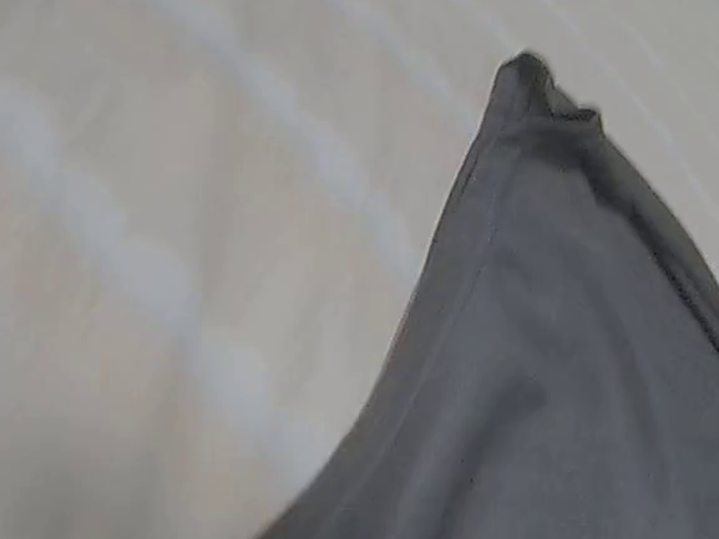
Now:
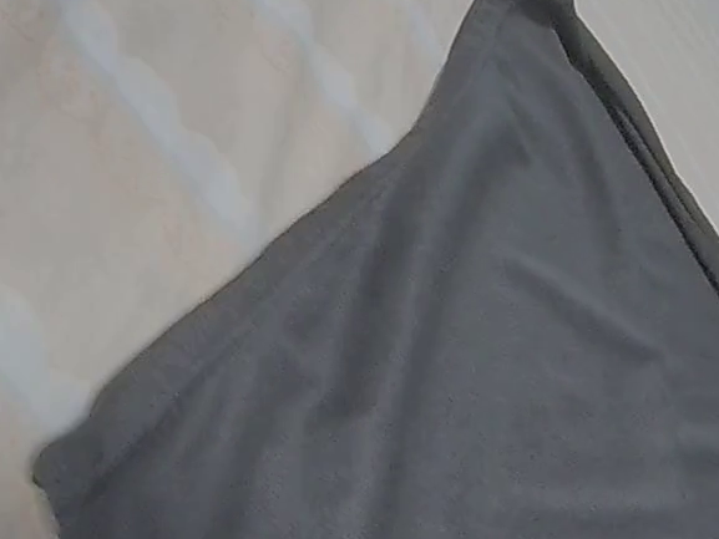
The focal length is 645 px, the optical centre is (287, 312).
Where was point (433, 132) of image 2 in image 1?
[382, 437]
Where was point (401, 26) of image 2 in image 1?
[348, 242]
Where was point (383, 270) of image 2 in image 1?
out of view
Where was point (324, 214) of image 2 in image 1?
out of view
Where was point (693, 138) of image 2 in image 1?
out of view
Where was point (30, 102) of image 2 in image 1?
out of view
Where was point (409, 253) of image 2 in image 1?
out of view
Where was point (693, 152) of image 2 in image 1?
out of view
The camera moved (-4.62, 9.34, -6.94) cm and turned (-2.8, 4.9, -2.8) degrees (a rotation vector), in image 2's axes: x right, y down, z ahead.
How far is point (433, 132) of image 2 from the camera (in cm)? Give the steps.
Match in image 1: (382, 437)
Lens distortion: small
With the camera's turn undone = (382, 437) rotated by (2.8, -4.9, 2.8) degrees = (320, 407)
Parallax in y = 407 - 132 = 275 px
Pixels from centre = 407 - 312 = 95 px
Depth = (focal length * move down - pixels from centre * move ahead) / parallax = (645 * 9.34 - 95 * (-6.94)) / 275 = (6024.3 - (-659.3)) / 275 = 6683.6 / 275 = 24.3 cm
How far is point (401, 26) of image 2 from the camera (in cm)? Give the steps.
Match in image 1: (348, 242)
Lens distortion: too large to triangulate
Depth by eye: about 26.3 cm
